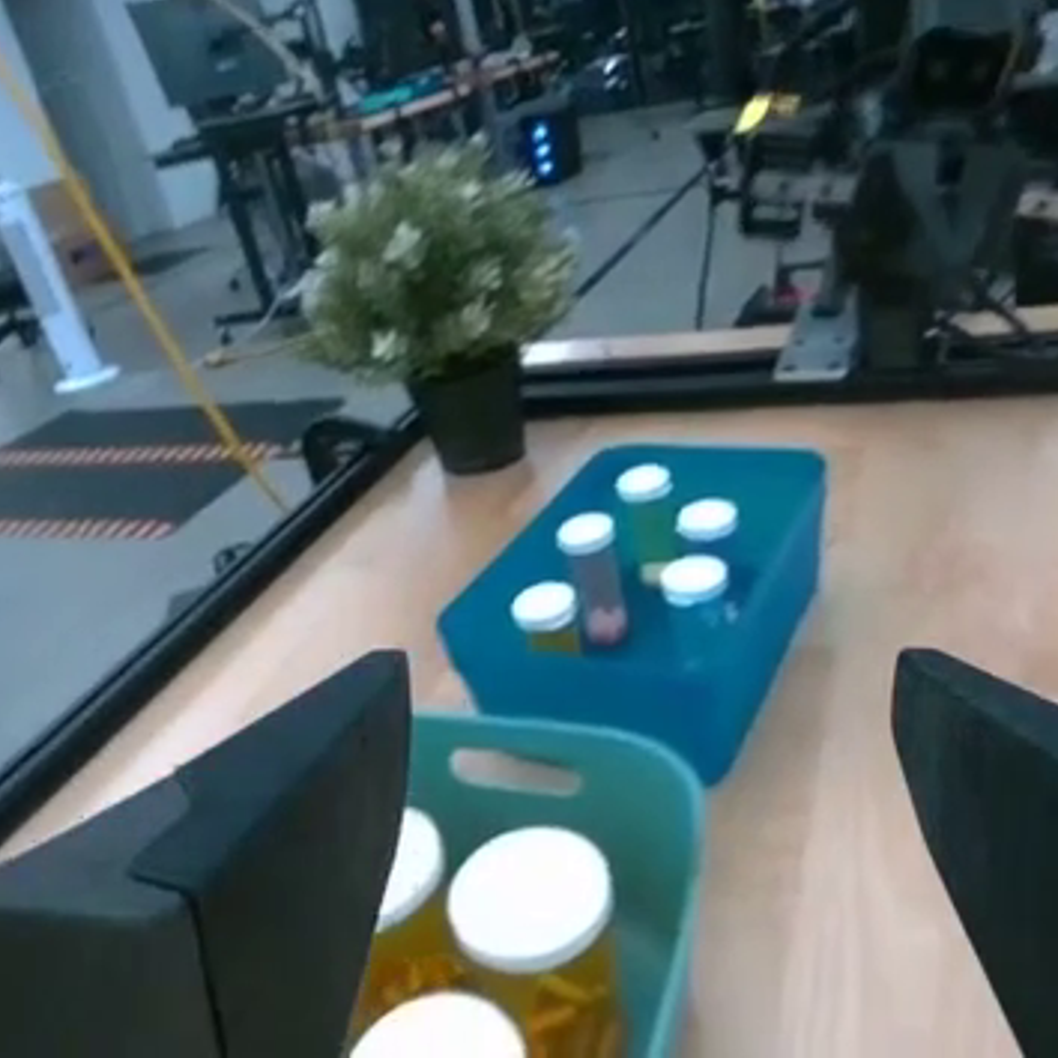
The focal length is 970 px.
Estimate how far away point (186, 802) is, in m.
0.070
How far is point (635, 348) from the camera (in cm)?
87.2
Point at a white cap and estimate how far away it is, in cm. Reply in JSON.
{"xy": [533, 889], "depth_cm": 26.6}
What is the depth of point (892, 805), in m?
0.358
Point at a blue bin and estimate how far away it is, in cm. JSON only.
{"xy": [626, 685], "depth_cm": 35.8}
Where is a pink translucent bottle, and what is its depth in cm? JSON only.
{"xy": [584, 536], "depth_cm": 45.3}
